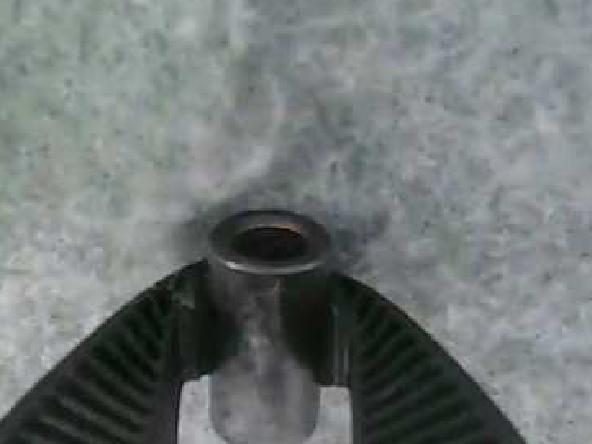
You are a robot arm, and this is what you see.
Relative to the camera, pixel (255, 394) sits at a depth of 4.6 inches.
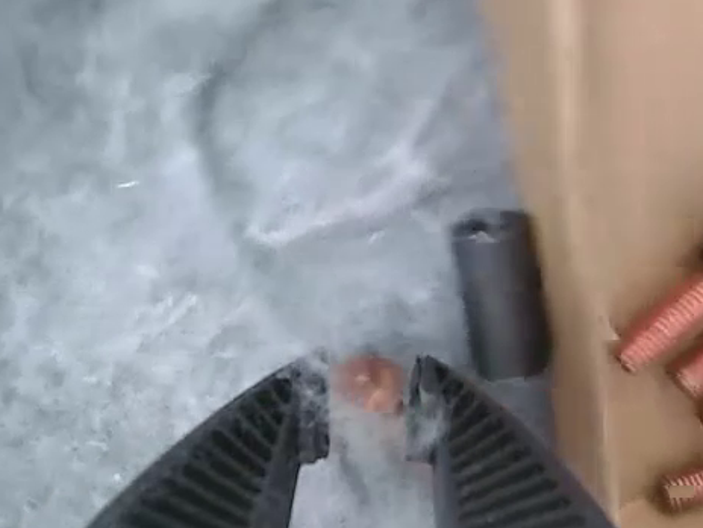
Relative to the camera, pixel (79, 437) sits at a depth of 6.3 inches.
